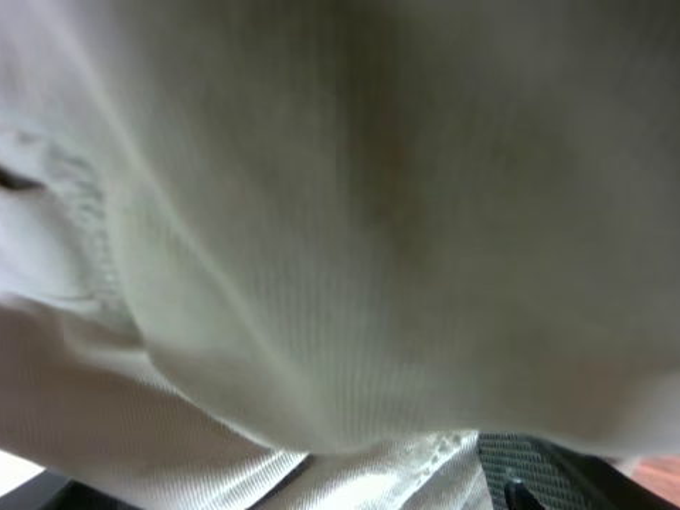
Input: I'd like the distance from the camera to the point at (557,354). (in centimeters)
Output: 8.5 centimetres
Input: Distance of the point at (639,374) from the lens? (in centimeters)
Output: 8.3 centimetres
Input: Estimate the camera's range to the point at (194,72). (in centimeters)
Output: 6.1 centimetres
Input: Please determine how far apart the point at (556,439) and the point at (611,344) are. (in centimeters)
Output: 2.0 centimetres
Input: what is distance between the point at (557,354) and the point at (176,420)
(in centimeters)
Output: 7.2 centimetres
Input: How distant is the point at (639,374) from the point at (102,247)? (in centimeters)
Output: 9.8 centimetres
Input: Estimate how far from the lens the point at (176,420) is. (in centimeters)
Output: 8.5 centimetres
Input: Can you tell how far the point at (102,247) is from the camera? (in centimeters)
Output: 8.0 centimetres
